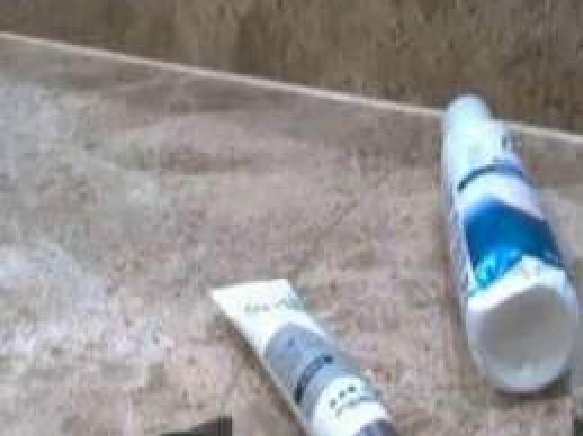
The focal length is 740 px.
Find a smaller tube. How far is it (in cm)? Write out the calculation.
Location: (343, 414)
Edge pixels: (295, 413), (358, 371)
Span in pixels = √((358 - 295)² + (413 - 371)²) = 76 px
Physical span ≈ 2.3 cm
Distance from the camera = focal length · physical span / span in pixels = 740 · 2.3 / 76 = 22.4 cm
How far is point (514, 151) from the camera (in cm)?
30.6
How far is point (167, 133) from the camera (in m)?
0.44
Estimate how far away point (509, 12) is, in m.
0.38
